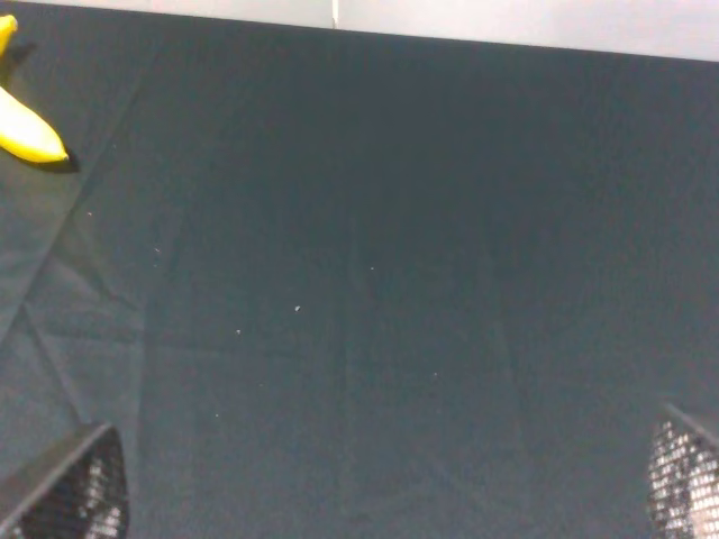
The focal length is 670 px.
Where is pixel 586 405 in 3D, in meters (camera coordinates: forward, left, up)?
(0.409, -0.138, -0.079)

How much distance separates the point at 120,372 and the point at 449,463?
203mm

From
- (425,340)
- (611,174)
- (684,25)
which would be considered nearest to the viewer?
(425,340)

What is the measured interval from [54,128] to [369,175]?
0.256m

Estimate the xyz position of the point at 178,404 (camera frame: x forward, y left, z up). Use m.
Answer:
(0.400, 0.105, -0.077)

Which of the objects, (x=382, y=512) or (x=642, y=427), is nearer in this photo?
(x=382, y=512)

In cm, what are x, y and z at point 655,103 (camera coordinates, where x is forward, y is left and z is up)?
(60.4, -26.4, 15.0)

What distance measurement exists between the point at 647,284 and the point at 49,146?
440 mm

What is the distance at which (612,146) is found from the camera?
564 mm

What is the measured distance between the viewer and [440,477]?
0.378m

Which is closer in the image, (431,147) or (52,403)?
(52,403)

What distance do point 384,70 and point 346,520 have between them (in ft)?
1.351

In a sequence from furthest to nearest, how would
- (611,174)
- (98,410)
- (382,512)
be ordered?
(611,174), (98,410), (382,512)

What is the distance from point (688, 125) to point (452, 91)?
0.666 feet

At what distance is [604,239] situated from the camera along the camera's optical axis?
49.7 centimetres

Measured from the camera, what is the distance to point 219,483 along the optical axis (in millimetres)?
371

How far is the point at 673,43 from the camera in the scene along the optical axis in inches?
25.53

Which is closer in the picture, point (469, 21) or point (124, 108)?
point (124, 108)

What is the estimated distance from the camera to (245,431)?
1.281 feet

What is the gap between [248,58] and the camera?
626 mm

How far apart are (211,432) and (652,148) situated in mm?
419

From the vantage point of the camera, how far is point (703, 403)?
1.352ft

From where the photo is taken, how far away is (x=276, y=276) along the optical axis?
0.463 meters
